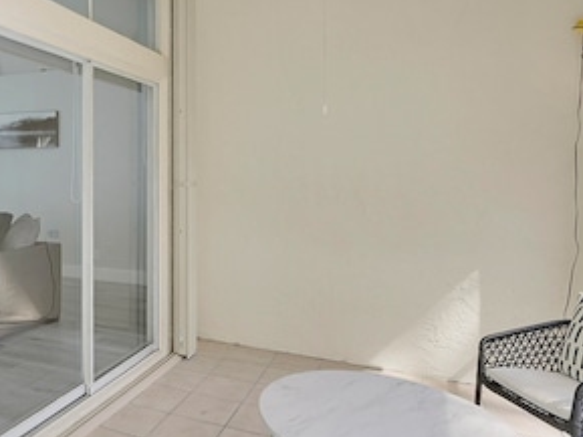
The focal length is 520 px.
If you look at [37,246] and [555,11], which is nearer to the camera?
[37,246]

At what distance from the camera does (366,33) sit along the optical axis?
13.4ft

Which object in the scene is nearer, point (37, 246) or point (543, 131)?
point (37, 246)

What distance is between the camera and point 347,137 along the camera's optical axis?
4211mm

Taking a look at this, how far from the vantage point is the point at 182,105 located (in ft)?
13.2

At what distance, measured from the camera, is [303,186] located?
431 centimetres

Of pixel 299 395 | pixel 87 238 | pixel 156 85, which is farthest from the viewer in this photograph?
pixel 156 85

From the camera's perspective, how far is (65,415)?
2.84 meters

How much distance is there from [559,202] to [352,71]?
1629 mm

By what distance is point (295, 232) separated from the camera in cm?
436

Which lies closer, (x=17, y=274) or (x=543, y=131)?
(x=17, y=274)

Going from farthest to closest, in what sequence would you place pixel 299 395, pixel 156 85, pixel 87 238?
1. pixel 156 85
2. pixel 87 238
3. pixel 299 395

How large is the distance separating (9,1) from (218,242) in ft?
8.93

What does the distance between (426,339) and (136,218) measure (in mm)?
2294

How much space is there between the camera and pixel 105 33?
303cm

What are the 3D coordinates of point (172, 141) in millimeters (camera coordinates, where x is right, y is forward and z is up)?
(-964, 4039, 615)

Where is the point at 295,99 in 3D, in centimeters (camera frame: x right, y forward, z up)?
(-1, 424, 96)

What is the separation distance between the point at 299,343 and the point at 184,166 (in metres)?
1.70

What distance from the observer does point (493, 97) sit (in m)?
4.05

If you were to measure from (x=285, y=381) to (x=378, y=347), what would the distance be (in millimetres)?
1832

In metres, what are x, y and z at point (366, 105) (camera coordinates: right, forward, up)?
(0.51, 4.16, 0.87)

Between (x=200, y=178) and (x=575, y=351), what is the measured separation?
8.83ft

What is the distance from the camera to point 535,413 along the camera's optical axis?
298cm
